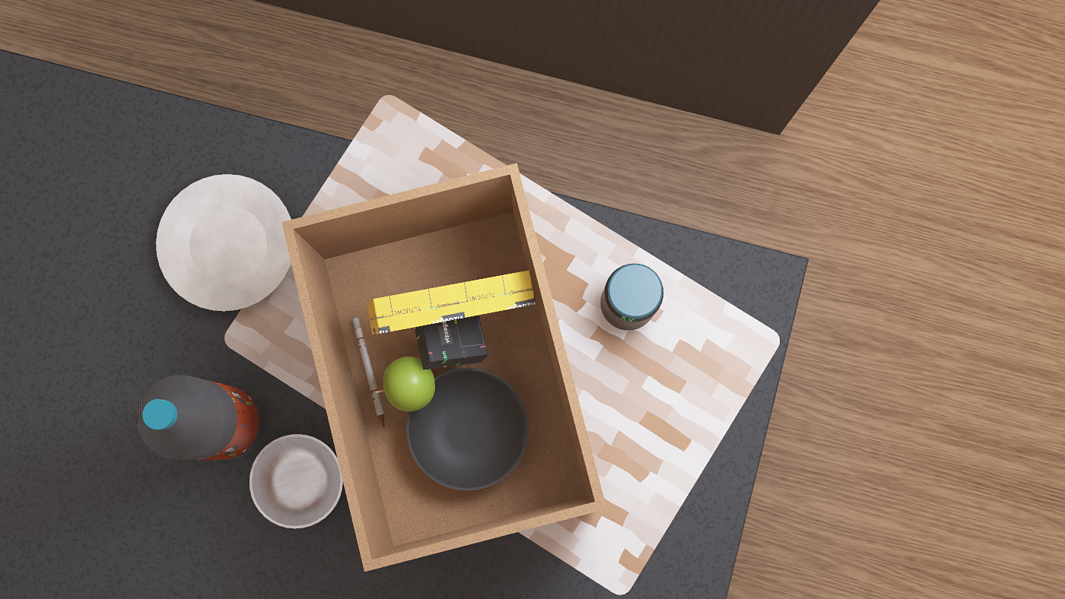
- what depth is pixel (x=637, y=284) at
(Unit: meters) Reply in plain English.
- The image puts pixel (x=637, y=284) at a depth of 1.52 m.
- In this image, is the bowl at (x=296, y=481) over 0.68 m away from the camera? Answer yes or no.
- yes
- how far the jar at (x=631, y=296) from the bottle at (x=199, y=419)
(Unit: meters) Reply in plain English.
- Straight-line distance, the jar at (x=631, y=296) to the bottle at (x=199, y=419): 0.49 m.
